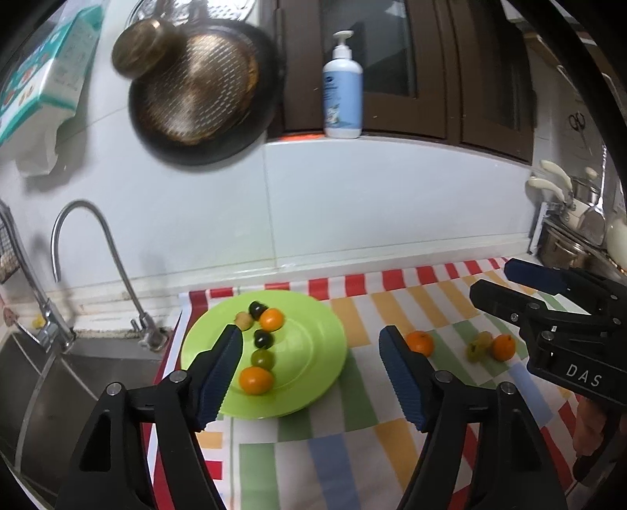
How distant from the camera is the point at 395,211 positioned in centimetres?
39.4

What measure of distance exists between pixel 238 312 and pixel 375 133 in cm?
38.6

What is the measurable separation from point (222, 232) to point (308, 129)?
225 millimetres

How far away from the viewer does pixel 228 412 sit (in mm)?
209

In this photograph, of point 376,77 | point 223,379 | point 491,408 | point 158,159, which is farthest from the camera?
point 376,77

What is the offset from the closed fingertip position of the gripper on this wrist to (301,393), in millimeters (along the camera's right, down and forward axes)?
(-9, 102, 106)

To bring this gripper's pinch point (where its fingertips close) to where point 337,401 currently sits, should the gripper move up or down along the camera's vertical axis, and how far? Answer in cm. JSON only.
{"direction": "down", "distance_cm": 11.6}

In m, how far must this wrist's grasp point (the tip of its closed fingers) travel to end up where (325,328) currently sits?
0.198

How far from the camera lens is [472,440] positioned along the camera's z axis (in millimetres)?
164

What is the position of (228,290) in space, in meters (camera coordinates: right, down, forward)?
(-0.138, 0.041, 0.389)

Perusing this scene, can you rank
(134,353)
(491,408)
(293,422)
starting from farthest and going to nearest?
(134,353), (293,422), (491,408)

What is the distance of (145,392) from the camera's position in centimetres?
6.5

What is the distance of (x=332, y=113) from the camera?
0.311 meters

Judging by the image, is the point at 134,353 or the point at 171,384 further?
the point at 134,353

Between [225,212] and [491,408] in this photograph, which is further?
[225,212]

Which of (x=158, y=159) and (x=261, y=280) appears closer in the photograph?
(x=158, y=159)

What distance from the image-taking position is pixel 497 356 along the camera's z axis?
0.797ft

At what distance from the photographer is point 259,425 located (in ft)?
0.699

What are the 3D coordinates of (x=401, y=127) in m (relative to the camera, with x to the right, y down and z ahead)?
(0.172, -0.265, 0.381)

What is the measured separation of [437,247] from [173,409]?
49.5cm

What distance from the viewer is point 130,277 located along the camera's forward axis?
364 millimetres

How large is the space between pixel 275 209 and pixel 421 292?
287 millimetres

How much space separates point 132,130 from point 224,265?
27.9 centimetres

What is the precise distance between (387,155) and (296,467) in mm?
429

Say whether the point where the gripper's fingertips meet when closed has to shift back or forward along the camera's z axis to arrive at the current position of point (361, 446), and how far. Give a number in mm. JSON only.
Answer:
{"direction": "forward", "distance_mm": 57}

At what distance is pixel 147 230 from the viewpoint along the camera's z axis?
0.330 metres

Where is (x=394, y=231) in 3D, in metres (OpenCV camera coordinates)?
(0.150, -0.064, 0.414)
